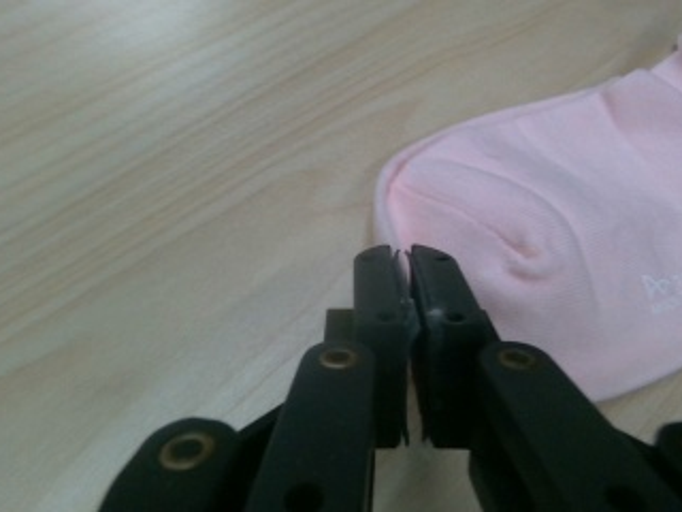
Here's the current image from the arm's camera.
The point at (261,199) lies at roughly 0.131 meters from the camera.
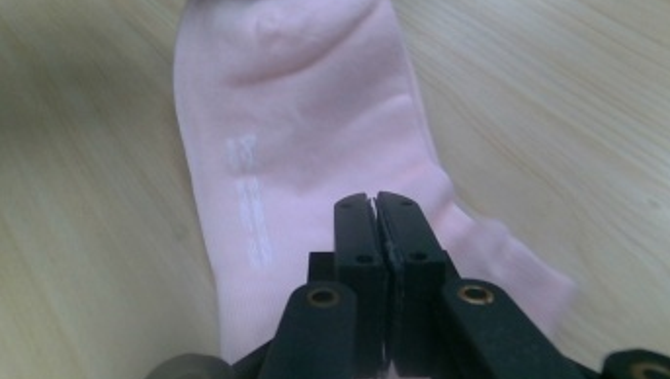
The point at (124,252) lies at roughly 0.135 meters from the camera.
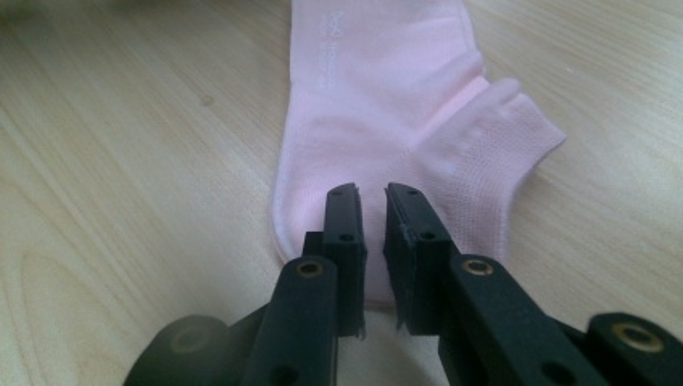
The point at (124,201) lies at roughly 0.123 meters from the camera.
